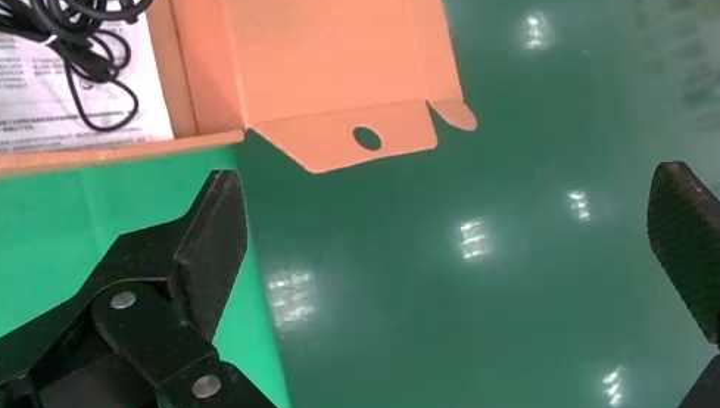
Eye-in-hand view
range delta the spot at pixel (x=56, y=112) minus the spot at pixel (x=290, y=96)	-2.6 inches.
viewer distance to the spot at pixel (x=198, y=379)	3.5 inches.
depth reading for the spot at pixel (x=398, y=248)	23.9 inches.
